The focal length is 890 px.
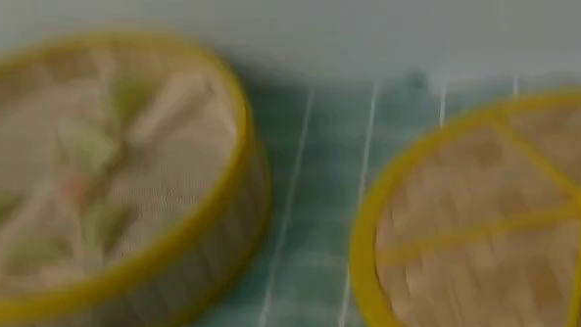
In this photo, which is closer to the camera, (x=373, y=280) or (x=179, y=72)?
(x=373, y=280)

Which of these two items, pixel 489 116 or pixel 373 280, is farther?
pixel 489 116

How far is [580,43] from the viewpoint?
0.603 m

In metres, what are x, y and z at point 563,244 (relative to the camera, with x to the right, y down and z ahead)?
(0.142, 0.042, 0.467)

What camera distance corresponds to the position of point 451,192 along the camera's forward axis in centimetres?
52.5

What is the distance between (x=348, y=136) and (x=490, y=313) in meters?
0.192

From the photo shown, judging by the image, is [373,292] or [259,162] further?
[259,162]

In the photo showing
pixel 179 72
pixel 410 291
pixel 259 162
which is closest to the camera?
pixel 410 291

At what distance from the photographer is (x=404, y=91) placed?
24.99 inches

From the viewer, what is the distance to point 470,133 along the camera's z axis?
1.847 feet

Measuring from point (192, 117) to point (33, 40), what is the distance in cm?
14.7

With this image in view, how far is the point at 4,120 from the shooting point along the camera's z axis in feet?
2.113

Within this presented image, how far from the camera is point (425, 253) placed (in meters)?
0.495

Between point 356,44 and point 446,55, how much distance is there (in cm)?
6.2

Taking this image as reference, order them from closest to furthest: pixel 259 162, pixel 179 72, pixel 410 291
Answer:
pixel 410 291 → pixel 259 162 → pixel 179 72

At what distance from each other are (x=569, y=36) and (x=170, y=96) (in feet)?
0.879

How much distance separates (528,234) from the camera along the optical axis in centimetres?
47.9

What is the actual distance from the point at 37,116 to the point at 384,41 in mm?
253

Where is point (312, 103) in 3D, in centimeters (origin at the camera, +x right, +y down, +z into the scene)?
(1.5, -4.3, 64.6)

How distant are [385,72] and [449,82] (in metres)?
0.045

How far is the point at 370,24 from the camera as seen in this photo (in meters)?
0.612

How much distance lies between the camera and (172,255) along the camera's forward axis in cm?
48.0

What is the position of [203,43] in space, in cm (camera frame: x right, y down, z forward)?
(-6.3, -8.6, 64.3)
